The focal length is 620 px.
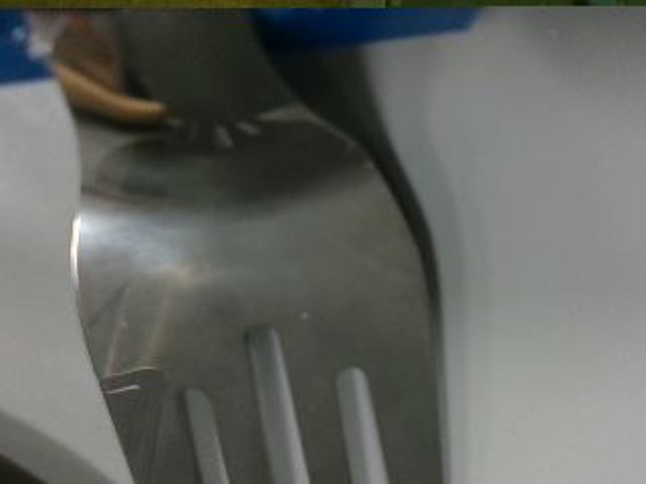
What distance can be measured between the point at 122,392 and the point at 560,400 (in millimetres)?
61

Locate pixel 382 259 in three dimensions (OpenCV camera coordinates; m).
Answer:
(0.006, 0.003, 0.079)

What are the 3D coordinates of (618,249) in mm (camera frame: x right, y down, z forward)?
(36, 1, 78)

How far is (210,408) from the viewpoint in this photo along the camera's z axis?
85 mm

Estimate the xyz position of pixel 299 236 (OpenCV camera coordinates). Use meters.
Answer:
(-0.004, 0.000, 0.078)

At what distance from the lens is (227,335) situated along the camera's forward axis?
8.2cm

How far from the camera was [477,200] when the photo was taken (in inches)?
3.02

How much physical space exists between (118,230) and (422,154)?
0.039 m

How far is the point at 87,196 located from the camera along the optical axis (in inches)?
2.99

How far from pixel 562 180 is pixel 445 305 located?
2.2cm

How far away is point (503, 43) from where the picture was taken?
69mm

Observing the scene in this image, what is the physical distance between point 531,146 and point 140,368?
0.058m

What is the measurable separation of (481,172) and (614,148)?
0.016 metres

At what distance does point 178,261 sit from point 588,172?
5.2 cm

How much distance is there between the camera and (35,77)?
69mm

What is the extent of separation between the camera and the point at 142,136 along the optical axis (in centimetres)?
7.3

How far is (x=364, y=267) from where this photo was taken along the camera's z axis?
0.261 feet

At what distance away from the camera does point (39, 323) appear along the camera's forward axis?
3.26 inches
